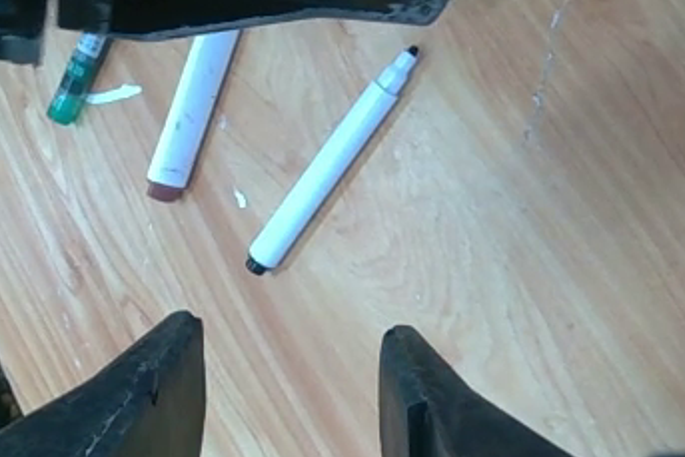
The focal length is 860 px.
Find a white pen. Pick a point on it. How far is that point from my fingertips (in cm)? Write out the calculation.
Where the fingertips would meet: at (288, 338), depth ≈ 14.9 cm
White pen: at (270, 248), depth ≈ 26.5 cm
Forward = object depth − fingertip depth = 26.5 − 14.9 = 11.6 cm
Right of the fingertips ≈ -1.0 cm
Down from the fingertips ≈ -1.4 cm
Distance = √(forward² + right² + down²) = √(11.6² + (-1.0)² + (-1.4)²) = 11.7 cm
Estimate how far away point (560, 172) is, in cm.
22.6
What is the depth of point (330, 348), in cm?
26.4
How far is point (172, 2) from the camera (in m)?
0.18
